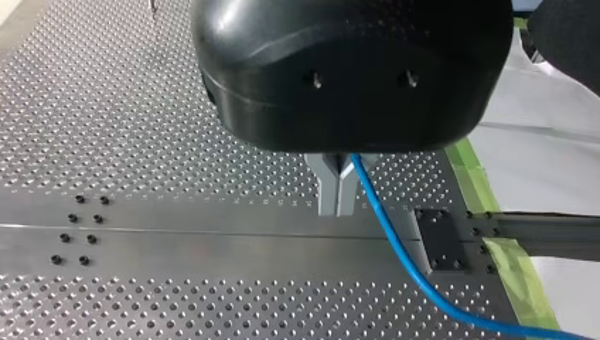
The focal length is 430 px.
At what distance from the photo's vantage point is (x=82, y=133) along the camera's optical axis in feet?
2.079

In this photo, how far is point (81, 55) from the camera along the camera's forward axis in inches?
29.86

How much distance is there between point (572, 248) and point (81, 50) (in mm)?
861

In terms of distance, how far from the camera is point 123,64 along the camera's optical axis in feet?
2.491

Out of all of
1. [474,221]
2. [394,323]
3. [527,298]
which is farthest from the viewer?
[474,221]

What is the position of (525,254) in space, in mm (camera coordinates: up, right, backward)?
(-95, 297, -580)

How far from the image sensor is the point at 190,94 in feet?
2.387

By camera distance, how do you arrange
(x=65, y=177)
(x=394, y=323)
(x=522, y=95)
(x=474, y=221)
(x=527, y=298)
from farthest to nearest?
(x=522, y=95)
(x=474, y=221)
(x=65, y=177)
(x=527, y=298)
(x=394, y=323)

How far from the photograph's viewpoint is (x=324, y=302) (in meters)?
0.499

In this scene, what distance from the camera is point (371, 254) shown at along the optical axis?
1.816ft

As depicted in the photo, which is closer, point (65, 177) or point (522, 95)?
point (65, 177)

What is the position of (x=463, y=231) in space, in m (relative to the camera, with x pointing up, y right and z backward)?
(-0.067, 0.220, -0.597)

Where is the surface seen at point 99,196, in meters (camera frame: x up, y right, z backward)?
(-0.017, -0.267, -0.562)

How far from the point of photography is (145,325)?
1.498 ft

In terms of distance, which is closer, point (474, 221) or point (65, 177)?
point (65, 177)

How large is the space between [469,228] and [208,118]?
42.9cm

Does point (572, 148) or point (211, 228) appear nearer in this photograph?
point (211, 228)

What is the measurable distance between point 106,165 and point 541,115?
2.529 feet

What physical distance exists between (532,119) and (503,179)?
208 millimetres

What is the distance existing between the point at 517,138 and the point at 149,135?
620 millimetres

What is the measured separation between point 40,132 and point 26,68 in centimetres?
17.0

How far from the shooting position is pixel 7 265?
0.481 meters

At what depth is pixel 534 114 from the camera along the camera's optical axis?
82.8cm
